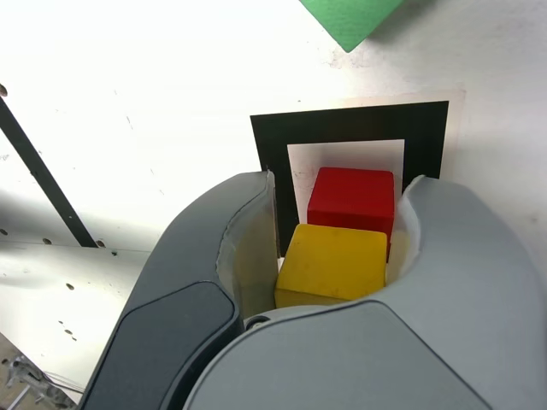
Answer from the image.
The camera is 16.5 cm above the tabletop.
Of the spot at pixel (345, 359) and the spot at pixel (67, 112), the spot at pixel (67, 112) is lower.
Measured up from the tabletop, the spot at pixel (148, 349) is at 13.8 cm.
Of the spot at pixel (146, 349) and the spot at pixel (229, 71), the spot at pixel (229, 71) is lower.
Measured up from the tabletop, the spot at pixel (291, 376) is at 13.9 cm.
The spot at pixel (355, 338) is 13.1 cm above the tabletop.
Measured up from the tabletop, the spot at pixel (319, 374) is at 13.8 cm.
